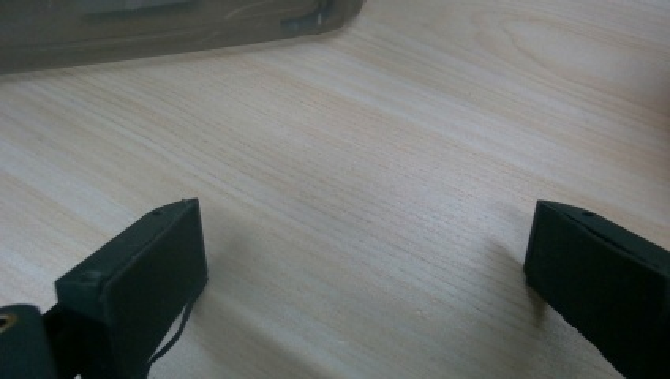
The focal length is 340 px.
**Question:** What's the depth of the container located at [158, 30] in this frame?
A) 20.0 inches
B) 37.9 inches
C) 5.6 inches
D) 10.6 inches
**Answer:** C)

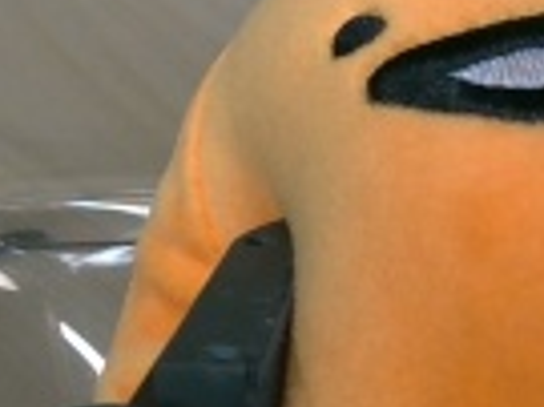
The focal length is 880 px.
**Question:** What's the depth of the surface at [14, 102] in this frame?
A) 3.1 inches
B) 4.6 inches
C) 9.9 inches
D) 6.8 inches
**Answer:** C)

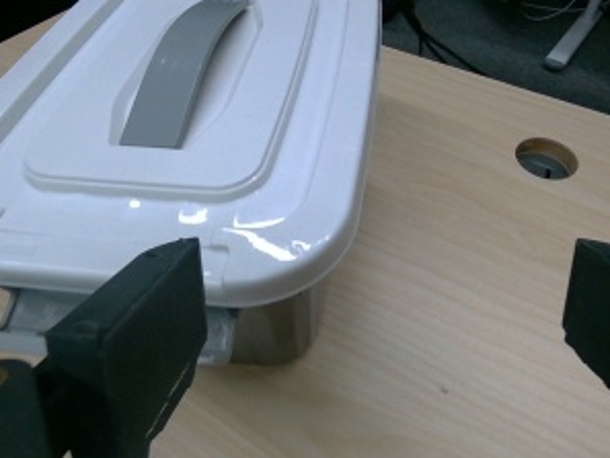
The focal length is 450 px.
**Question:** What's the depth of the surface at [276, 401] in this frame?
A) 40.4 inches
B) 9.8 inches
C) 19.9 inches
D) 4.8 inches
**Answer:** B)

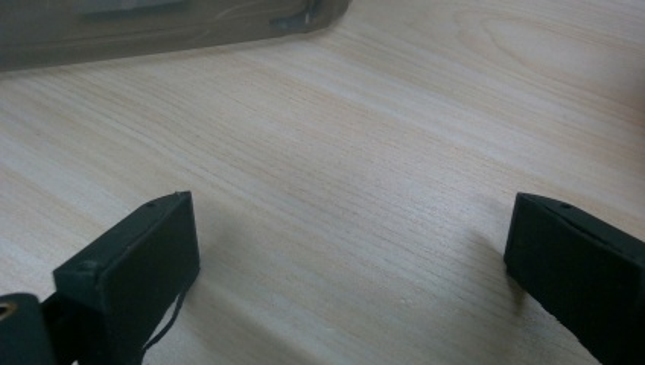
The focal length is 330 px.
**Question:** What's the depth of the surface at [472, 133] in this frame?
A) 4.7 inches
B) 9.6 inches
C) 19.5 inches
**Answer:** A)

